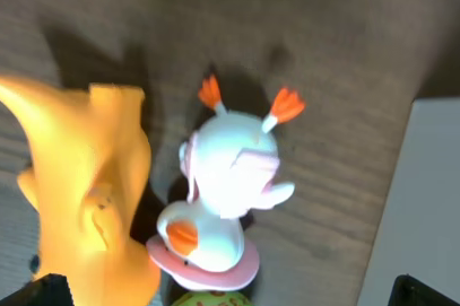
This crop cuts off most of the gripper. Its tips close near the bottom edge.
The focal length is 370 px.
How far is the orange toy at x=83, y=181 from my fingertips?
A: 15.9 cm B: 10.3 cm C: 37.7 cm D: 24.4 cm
B: 10.3 cm
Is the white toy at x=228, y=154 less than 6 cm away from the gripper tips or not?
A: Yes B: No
B: No
